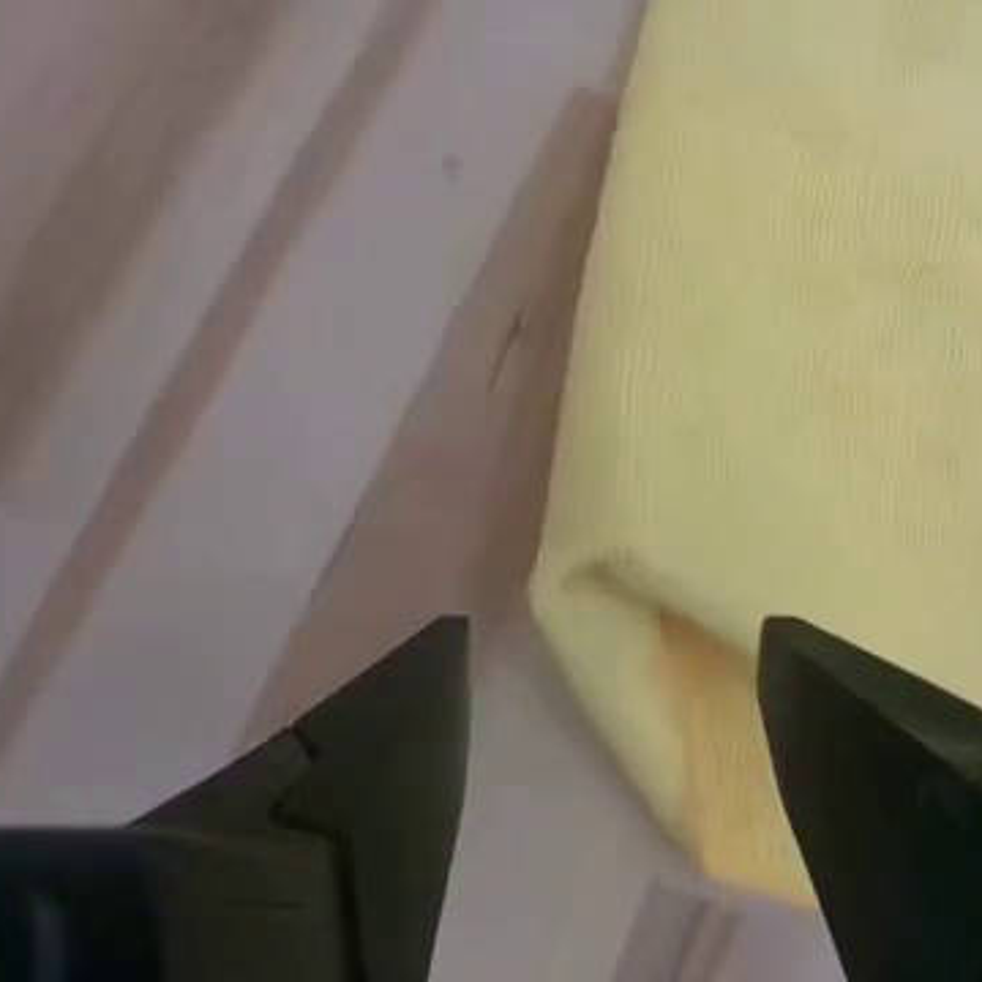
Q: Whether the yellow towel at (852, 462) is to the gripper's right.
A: Yes.
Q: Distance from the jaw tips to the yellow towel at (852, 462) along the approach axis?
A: Approximately 9.5 centimetres.
